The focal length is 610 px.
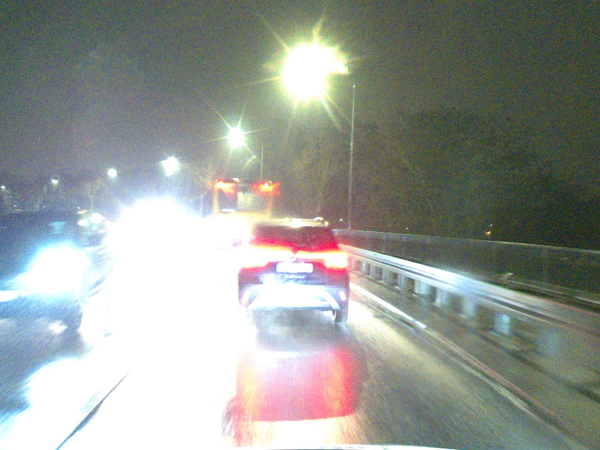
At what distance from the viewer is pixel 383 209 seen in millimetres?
31191

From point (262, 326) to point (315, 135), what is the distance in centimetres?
3113

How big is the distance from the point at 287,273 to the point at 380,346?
1.64 meters

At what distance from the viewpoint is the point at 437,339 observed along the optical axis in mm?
7916

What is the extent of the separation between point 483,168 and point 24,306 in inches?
1072

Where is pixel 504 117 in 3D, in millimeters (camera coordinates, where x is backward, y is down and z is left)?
(-33118, -5655, -11248)

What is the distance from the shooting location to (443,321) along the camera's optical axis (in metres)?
8.86

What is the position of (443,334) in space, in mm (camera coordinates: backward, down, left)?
(-7922, 1373, -1884)

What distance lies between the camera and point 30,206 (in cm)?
859

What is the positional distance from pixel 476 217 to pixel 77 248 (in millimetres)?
24466

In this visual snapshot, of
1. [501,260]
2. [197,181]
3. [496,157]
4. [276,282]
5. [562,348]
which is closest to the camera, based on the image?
[562,348]

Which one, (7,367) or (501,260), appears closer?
(7,367)

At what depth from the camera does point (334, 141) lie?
39.6 meters

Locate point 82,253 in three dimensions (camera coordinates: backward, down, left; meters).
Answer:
(-9.12, 0.41, 3.24)

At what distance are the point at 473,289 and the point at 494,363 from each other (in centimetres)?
206

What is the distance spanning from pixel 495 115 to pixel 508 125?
3.08ft

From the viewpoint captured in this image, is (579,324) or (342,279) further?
(342,279)

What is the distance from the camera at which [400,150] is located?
106ft

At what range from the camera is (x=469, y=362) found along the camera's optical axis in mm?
6511

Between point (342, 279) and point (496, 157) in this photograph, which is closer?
point (342, 279)

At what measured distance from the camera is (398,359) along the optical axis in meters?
6.72

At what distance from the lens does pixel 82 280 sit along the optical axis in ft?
29.8

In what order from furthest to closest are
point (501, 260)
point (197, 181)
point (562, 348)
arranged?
point (197, 181)
point (501, 260)
point (562, 348)
